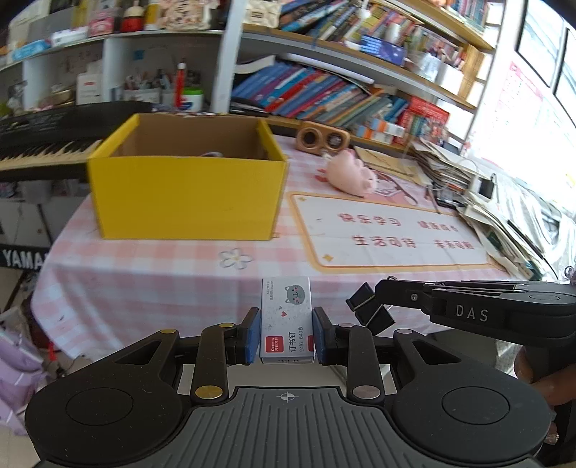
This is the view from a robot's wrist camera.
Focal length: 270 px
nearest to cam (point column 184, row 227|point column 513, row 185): Point column 184, row 227
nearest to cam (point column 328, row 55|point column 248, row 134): Point column 248, row 134
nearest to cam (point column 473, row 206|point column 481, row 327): Point column 481, row 327
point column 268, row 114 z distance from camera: 77.8 cm
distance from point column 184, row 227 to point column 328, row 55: 80.7 cm
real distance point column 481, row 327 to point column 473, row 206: 65.9 cm
